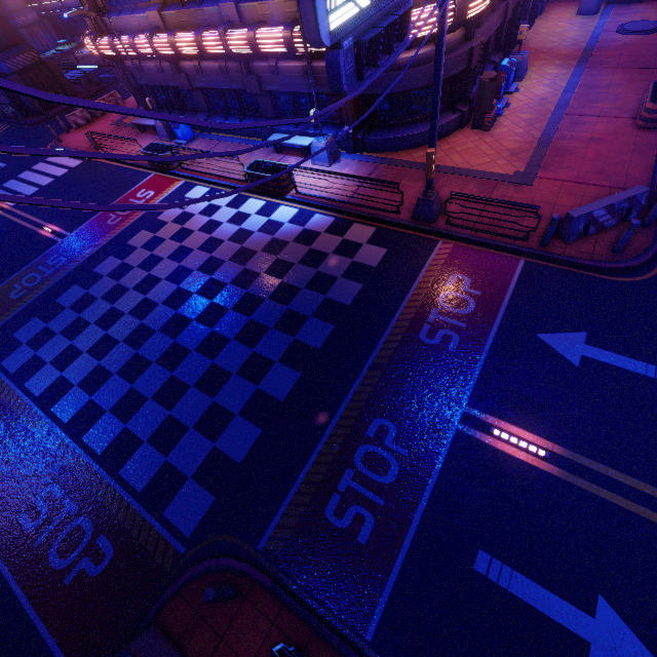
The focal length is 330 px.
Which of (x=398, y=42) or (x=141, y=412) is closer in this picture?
(x=398, y=42)

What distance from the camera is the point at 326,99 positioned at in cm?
1509

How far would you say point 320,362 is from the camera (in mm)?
9359

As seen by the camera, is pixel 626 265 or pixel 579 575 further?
pixel 626 265

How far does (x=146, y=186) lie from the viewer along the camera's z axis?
17.5 meters

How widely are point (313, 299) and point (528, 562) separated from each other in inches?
325

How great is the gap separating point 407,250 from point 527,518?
8.18m

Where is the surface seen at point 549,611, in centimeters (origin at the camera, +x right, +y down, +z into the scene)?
(383, 490, 569)

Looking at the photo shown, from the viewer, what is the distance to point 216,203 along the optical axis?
1530cm

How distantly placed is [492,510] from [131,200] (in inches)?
776

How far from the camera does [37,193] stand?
19.3 m

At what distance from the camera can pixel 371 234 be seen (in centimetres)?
1219

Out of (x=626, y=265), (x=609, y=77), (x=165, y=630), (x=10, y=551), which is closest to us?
(x=165, y=630)

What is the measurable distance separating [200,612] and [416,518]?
180 inches

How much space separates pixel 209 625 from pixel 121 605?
213 cm

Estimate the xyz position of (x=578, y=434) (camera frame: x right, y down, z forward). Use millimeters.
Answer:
(5472, 2326, 7191)

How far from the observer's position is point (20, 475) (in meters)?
8.91

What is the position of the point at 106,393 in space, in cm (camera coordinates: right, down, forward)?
(-678, 199, 1002)

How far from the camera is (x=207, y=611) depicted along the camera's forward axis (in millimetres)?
6340

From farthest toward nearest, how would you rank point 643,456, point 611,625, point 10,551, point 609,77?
point 609,77 → point 10,551 → point 643,456 → point 611,625

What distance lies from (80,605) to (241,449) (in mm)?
4344

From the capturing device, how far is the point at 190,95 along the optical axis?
63.6ft

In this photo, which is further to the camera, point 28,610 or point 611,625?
point 28,610
